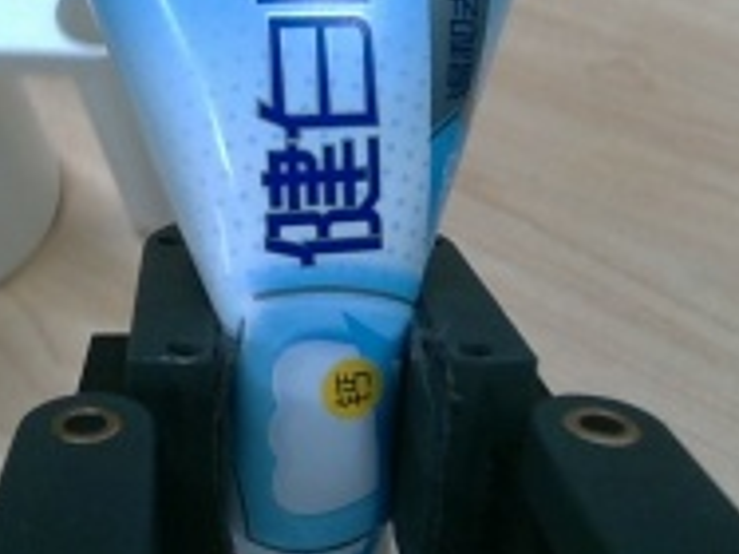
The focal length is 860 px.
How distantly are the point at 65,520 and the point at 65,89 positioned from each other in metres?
0.24

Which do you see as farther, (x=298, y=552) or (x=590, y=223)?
(x=590, y=223)

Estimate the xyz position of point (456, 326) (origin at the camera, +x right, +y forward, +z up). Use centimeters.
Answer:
(0.8, 8.2, -0.4)

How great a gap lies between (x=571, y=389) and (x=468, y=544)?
0.17m

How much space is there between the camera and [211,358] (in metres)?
0.07

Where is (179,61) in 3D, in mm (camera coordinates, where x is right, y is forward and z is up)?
(-17, 76, 20)

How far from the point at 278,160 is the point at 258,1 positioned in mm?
14

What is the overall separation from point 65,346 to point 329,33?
0.19m

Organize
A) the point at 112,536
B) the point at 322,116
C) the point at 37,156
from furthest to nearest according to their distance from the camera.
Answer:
the point at 37,156 → the point at 322,116 → the point at 112,536

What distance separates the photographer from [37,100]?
0.877 ft

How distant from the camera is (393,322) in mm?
85

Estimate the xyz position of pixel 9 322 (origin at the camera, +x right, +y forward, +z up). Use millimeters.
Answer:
(-106, 240, -14)

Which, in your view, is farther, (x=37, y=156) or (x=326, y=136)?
(x=37, y=156)

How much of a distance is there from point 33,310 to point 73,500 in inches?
7.84

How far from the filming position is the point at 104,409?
71 millimetres

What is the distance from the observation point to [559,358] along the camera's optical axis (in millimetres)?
251

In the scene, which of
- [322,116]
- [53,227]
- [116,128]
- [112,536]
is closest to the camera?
[112,536]

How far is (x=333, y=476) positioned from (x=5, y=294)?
0.19m

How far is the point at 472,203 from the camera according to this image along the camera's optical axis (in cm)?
26.7

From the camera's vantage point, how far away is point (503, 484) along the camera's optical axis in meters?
0.08

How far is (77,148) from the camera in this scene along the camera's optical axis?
0.26 meters

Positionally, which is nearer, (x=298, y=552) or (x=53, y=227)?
(x=298, y=552)

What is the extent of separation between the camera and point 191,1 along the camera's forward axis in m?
0.07
